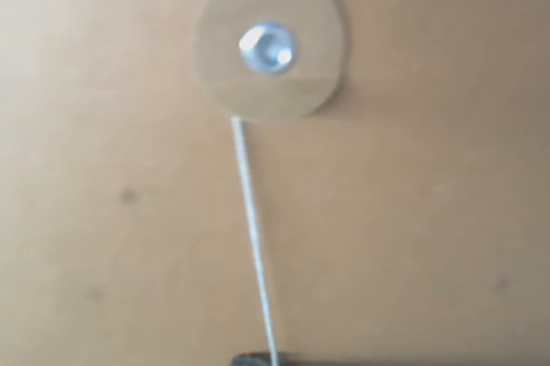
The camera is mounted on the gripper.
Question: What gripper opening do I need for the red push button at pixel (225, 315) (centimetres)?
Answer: This photo doesn't show any red push button.

Question: Guess how far the round button at pixel (271, 44) is from the lens. I need it in centimetres.
Answer: I'd say 7.8 cm.

